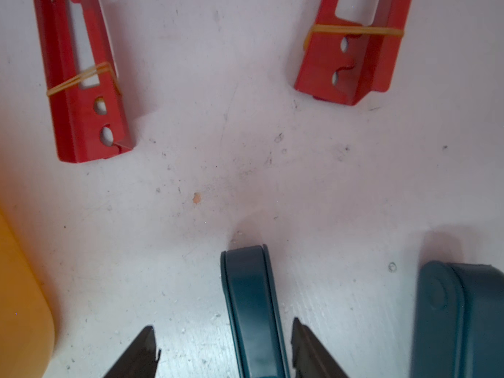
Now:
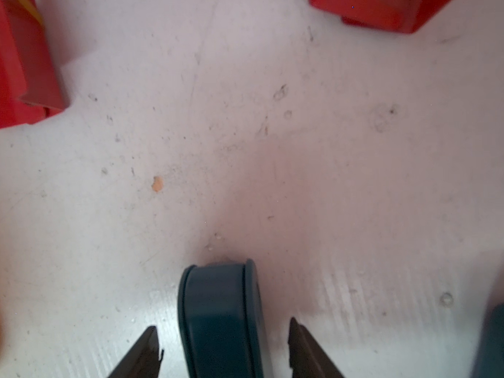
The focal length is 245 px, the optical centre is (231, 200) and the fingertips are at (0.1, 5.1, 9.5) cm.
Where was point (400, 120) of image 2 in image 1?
[352, 154]
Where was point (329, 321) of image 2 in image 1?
[319, 289]
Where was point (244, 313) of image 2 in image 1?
[266, 274]
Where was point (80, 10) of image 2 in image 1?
[147, 86]
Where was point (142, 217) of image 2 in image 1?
[185, 222]
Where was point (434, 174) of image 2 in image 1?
[375, 186]
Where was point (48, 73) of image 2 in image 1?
[123, 124]
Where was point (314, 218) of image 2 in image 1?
[304, 217]
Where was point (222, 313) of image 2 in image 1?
[251, 273]
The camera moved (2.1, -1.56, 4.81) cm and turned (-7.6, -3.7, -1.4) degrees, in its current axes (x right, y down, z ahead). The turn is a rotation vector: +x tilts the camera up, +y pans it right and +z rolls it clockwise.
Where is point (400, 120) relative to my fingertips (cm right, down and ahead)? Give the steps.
Match in image 1: (352, 154)
Lens distortion: small
With the camera's turn undone = (352, 154) rotated by (7.6, 3.7, 1.4) degrees = (379, 120)
Disparity in x = 379 - 400 = -21 px
Pixels from centre = 379 - 231 = 148 px
Depth = (focal length * move right - pixels from centre * move ahead) / disparity = (245 * 2.1 - 148 * 4.81) / (-21) = (514.5 - 711.88) / (-21) = -197.38 / (-21) = 9.4 cm
Right of the camera: about 6.5 cm
Down from the camera: about -2.8 cm
Offset = (right, down, depth) - fingertips = (6.5, -2.8, 9.4) - (0.1, 5.1, 9.5) = (6.4, -7.9, -0.1) cm
Between the fingers? no
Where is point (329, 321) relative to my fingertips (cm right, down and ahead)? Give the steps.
Match in image 1: (319, 289)
Lens distortion: small
With the camera's turn undone = (319, 289) rotated by (7.6, 3.7, 1.4) degrees = (332, 258)
Disparity in y = 258 - 321 = -63 px
Pixels from centre = 258 - 200 = 58 px
Depth = (focal length * move down - pixels from centre * move ahead) / disparity = (245 * (-1.56) - 58 * 4.81) / (-63) = (-382.2 - 278.98) / (-63) = -661.18 / (-63) = 10.5 cm
Right of the camera: about 4.2 cm
Down from the camera: about 4.9 cm
Offset = (right, down, depth) - fingertips = (4.2, 4.9, 10.5) - (0.1, 5.1, 9.5) = (4.1, -0.2, 1.0) cm
Between the fingers? maybe
